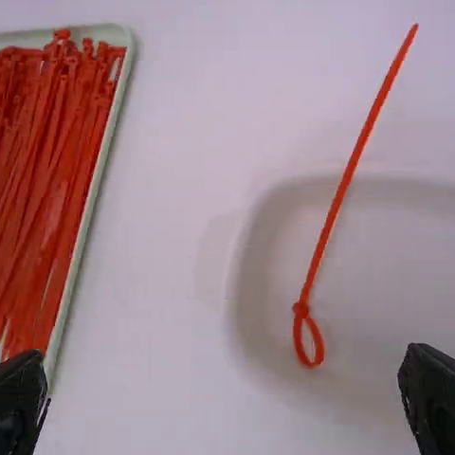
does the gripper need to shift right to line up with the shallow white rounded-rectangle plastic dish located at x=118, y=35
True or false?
False
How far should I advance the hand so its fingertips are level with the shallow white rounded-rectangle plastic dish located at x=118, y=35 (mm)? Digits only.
336
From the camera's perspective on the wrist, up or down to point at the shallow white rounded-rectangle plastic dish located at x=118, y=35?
up
